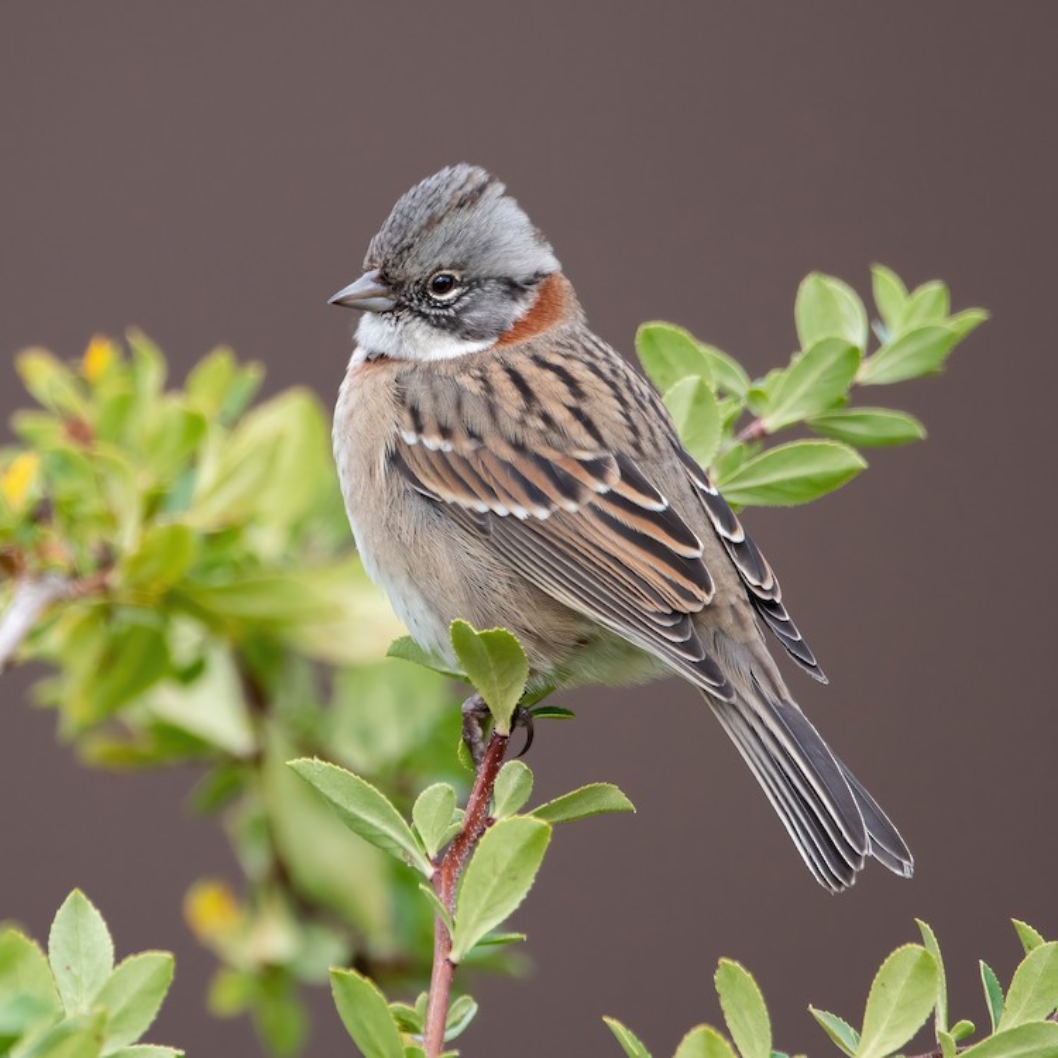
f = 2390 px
What depth would a depth sensor at the camera report for the bird?
Answer: About 39.6cm
How far away does the spot at (x=799, y=770) sit from the point where this was shot?
Answer: About 36.3cm
Depth of the spot at (x=693, y=517) from the viewer?
Answer: About 39.3cm
Need depth of the spot at (x=546, y=614) from the camera.
Answer: About 39.0cm
At what distance from the camera does the spot at (x=786, y=768) appear?
Answer: About 36.5cm
